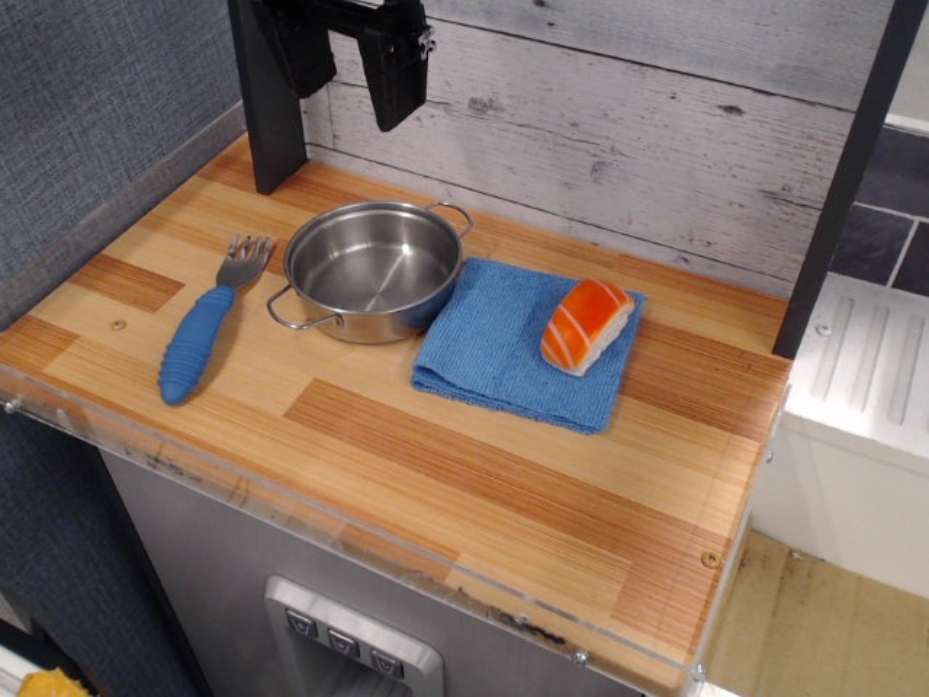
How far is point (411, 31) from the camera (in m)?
0.356
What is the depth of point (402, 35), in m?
0.358
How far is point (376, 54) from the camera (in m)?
0.360
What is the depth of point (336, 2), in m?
0.382
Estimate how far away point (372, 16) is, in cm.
37.0
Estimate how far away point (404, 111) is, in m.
0.397
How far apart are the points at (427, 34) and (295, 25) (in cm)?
7.7
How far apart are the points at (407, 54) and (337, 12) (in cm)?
4.0
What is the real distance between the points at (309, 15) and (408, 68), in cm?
4.9
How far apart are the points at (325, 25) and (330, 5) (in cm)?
0.9
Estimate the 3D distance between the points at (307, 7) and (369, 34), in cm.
4.6
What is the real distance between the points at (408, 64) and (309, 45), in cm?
6.7
